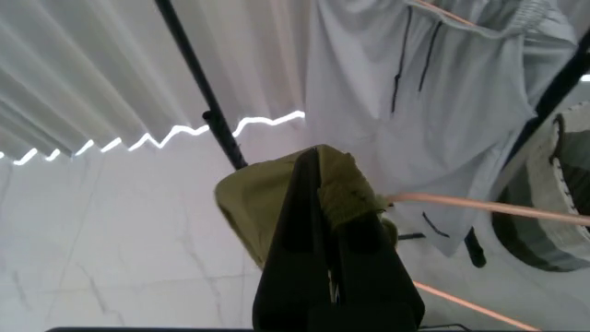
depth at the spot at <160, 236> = 1.32 metres
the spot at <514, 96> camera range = 0.40 metres
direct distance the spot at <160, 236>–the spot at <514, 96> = 1.33 metres
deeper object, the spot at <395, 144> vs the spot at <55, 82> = the spot at <55, 82>
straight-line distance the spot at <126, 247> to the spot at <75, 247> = 0.25 metres
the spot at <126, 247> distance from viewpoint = 1.31 metres
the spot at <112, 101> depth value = 1.37 metres
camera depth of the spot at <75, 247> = 1.33 metres
